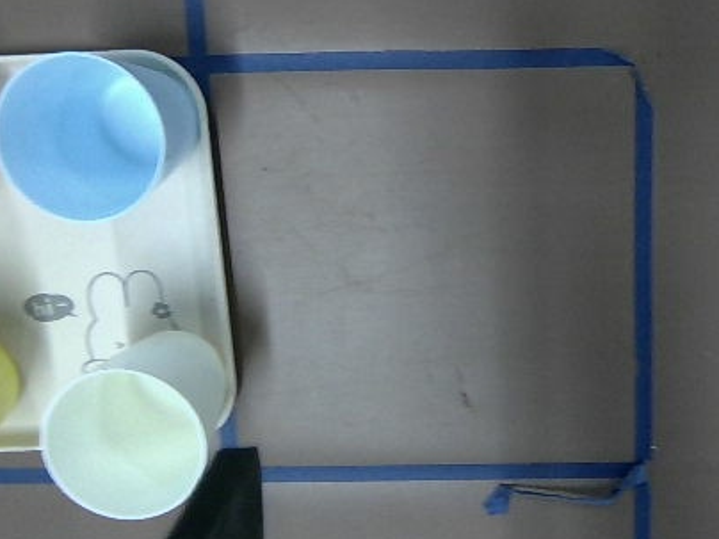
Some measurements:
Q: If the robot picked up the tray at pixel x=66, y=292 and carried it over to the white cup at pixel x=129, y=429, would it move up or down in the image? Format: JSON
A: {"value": "down"}
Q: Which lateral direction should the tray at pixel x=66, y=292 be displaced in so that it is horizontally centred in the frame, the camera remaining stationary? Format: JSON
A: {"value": "right"}
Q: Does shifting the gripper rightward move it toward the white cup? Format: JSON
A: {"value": false}
